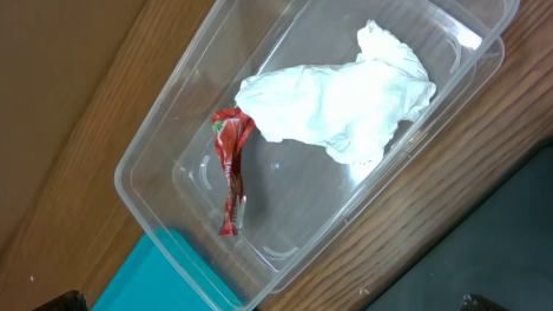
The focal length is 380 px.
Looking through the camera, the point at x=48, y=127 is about 20.4 in away.
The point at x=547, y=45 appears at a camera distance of 12.1 in.
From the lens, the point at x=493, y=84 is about 12.7 in away.
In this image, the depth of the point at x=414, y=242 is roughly 13.7 in.
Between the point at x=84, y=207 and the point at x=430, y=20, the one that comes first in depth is the point at x=430, y=20.
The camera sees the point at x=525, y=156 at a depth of 12.3 in.
